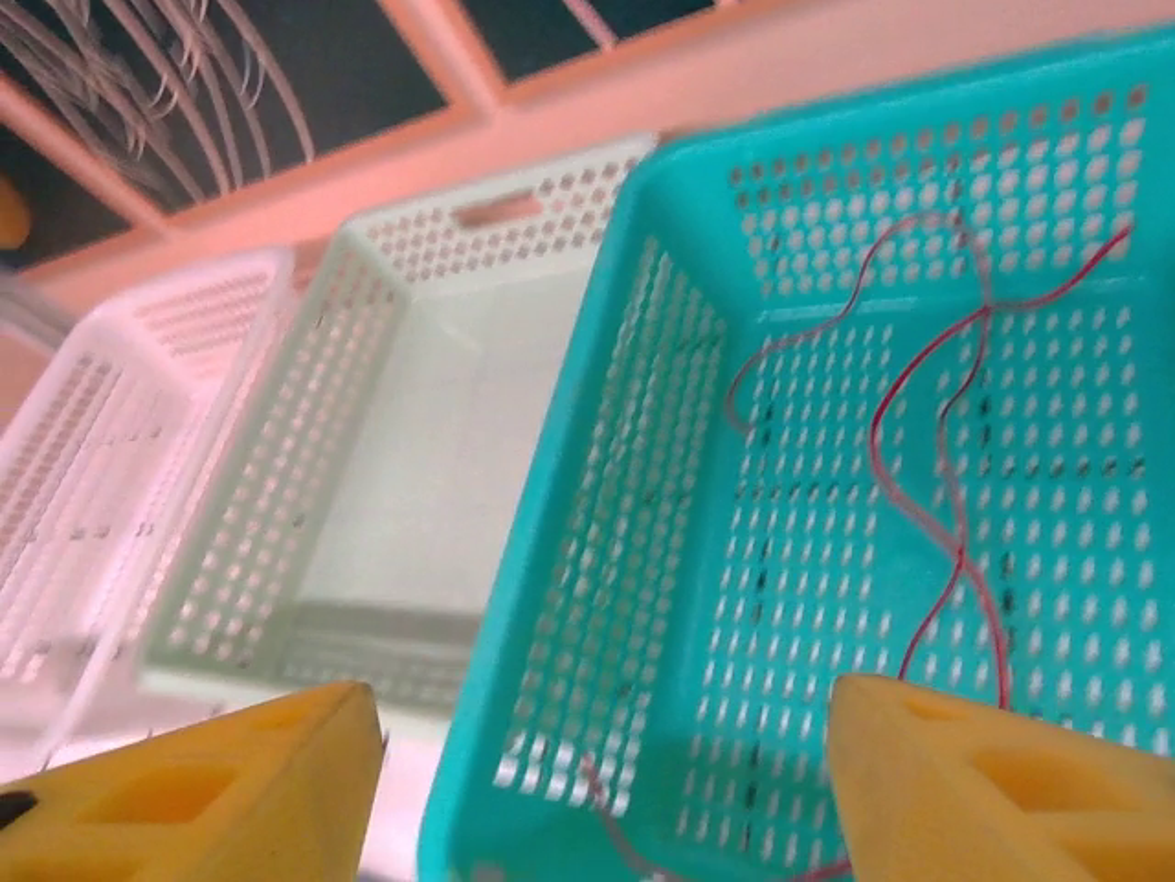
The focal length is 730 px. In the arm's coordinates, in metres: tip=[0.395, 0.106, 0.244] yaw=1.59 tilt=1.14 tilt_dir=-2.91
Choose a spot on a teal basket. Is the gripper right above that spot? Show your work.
Teal basket: at (694, 574)
Going straight down, the gripper lands at: (874, 878)
Gap right in the picture ~ -0.053 m
Gap up in the picture ~ 0.129 m
Picture right, in the arm's axes = (cos(yaw), sin(yaw)) = (cos(1.59), sin(1.59)) = (-0.019, 1.000)
Picture up, in the arm's axes = (-sin(yaw), cos(yaw)) = (-1.000, -0.019)
Move = gap right * picture right + gap up * picture up = -0.053 * (-0.019, 1.000) + 0.129 * (-1.000, -0.019) = (-0.128, -0.055) m
New position = tip + move = (0.395, 0.106) + (-0.128, -0.055) = (0.267, 0.051) m
Distance to move = sqrt((-0.128)**2 + (-0.055)**2) = 0.139 m
Lined up (within 0.02 m)? 0.139 >= 0.02, so no
